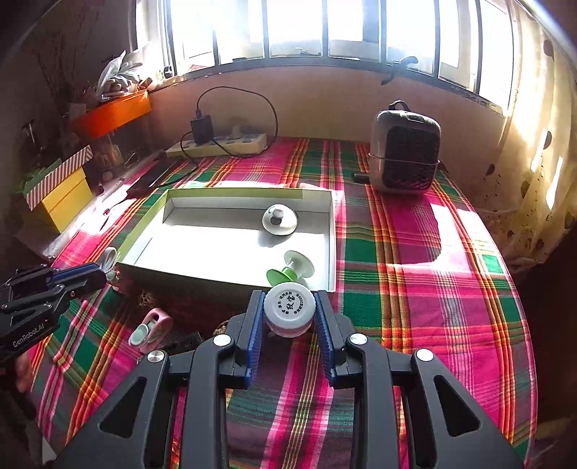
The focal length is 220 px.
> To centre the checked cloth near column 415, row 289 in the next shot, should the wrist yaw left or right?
right
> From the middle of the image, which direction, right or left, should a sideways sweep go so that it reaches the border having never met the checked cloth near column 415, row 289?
left
